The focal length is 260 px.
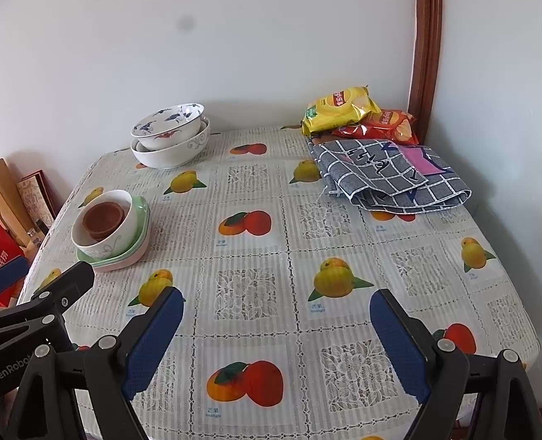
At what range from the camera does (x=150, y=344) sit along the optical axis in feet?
0.253

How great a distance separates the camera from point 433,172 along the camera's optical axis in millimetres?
417

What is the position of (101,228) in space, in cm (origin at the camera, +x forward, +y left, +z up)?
(34.2, 26.7, -1.3)

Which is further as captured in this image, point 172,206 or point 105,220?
point 172,206

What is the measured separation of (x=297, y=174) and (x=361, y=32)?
44.1 centimetres

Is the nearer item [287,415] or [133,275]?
[287,415]

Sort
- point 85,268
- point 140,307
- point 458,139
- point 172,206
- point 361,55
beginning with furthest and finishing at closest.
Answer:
point 361,55 → point 458,139 → point 172,206 → point 140,307 → point 85,268

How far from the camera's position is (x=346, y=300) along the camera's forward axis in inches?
11.71

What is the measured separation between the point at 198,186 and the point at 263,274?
240mm

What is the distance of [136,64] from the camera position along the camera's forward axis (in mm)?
514

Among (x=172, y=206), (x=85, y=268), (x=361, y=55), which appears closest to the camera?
(x=85, y=268)

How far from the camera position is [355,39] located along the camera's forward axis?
0.521 metres

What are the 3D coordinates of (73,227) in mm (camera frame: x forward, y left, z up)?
(326, 321, -12)

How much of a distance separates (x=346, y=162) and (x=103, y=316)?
46.0cm

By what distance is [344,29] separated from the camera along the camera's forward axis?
502 millimetres

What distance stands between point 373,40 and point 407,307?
645mm

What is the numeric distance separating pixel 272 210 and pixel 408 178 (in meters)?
0.253

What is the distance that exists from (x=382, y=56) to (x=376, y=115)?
20.3cm

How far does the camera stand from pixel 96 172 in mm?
583

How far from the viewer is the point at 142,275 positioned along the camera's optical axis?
0.345 metres

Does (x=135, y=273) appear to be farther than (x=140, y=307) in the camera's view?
Yes

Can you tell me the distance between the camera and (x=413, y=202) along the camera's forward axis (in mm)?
388

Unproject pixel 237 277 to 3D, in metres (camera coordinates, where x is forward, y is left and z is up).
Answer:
(0.336, 0.045, -0.076)
